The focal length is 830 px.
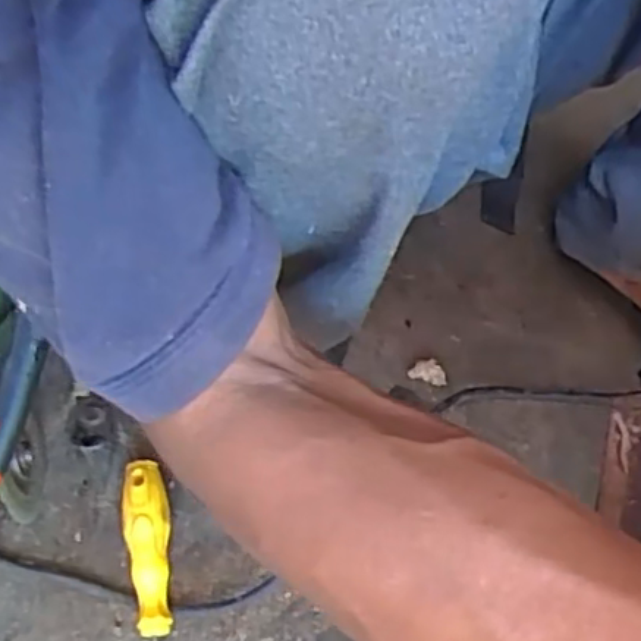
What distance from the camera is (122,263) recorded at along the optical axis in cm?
22.8

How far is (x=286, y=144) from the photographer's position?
21.9cm

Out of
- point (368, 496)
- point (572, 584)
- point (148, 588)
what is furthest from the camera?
point (148, 588)

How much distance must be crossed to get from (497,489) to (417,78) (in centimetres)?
11.2

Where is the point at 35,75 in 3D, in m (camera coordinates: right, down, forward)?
(-0.070, -0.059, 0.206)

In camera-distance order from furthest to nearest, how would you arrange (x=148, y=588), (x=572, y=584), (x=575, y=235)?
(x=575, y=235) > (x=148, y=588) > (x=572, y=584)

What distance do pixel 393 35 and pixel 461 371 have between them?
1.364 feet

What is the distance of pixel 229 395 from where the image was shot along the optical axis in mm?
258

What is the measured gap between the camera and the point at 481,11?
204 millimetres

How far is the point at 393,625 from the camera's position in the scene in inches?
8.87

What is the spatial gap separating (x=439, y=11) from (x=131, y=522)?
0.376 metres

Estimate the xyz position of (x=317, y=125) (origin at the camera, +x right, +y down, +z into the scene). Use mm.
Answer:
(-1, -48, 214)

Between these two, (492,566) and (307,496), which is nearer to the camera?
(492,566)

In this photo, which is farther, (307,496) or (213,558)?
(213,558)

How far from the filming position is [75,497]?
52.9 centimetres

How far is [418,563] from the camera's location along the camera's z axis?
223mm

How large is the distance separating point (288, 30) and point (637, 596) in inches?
6.24

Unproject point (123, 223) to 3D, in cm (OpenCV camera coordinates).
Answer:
(-5.3, -2.6, 22.4)

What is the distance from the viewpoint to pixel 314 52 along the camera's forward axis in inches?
7.80

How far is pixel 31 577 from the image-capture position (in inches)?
19.42

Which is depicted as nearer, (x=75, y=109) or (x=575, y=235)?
(x=75, y=109)

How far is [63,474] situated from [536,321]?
1.159ft

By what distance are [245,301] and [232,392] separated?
1.16 inches
